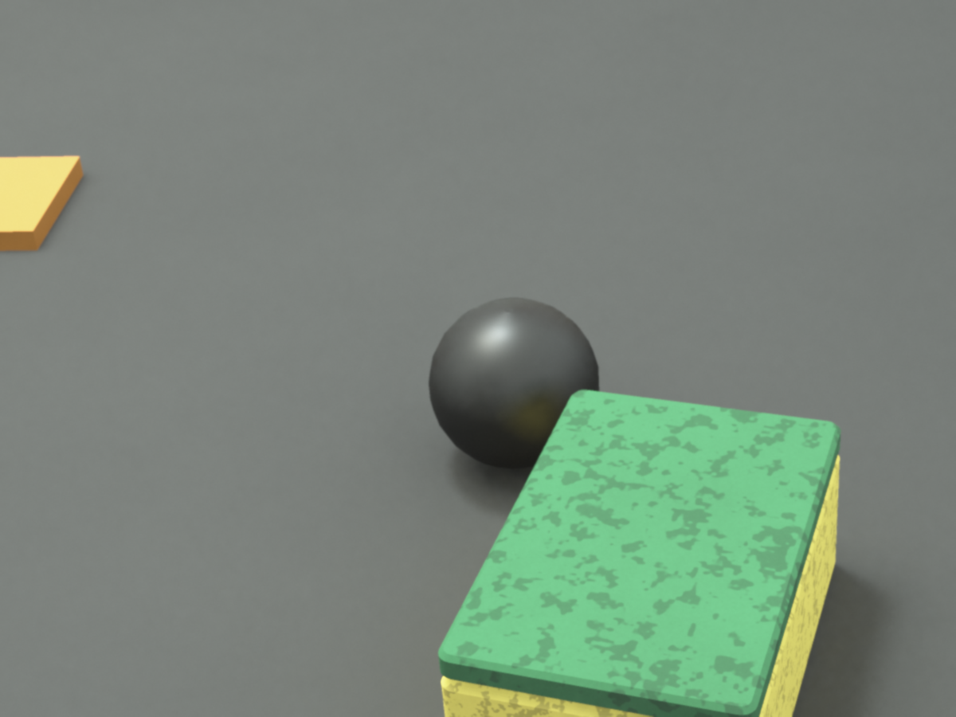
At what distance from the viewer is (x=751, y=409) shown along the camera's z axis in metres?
0.451

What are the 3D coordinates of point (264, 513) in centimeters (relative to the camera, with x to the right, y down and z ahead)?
(-5.0, 3.6, 42.9)

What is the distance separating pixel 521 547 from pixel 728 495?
0.140 feet

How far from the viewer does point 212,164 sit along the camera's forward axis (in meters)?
0.586

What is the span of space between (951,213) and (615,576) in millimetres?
228

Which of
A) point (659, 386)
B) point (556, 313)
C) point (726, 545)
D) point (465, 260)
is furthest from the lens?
point (465, 260)

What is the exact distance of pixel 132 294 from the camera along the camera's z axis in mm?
520

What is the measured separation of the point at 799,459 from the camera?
37.0cm

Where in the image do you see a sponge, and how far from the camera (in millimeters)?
(653, 568), 345 millimeters

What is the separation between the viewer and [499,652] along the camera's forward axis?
328mm

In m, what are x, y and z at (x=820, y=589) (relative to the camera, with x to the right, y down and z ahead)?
(0.070, 0.047, 0.378)

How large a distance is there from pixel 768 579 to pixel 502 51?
0.342 m

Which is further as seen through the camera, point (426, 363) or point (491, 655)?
point (426, 363)

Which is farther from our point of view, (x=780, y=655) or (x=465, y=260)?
(x=465, y=260)

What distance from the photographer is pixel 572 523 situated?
35.8cm

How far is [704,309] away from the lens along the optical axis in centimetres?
49.2

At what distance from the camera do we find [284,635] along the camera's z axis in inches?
15.46

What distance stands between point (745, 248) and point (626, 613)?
204 mm
